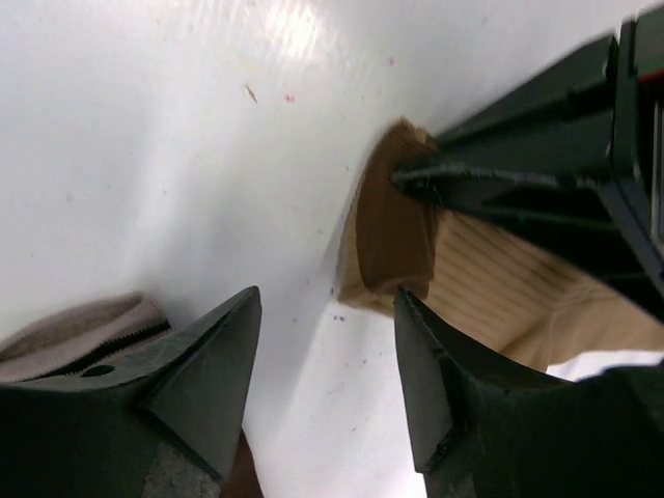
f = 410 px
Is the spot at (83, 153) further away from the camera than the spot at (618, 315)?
No
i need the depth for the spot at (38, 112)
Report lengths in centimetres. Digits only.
12.9
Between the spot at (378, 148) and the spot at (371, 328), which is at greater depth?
spot at (371, 328)
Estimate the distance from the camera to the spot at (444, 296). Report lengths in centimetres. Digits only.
20.7
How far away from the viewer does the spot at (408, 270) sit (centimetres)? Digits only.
17.6
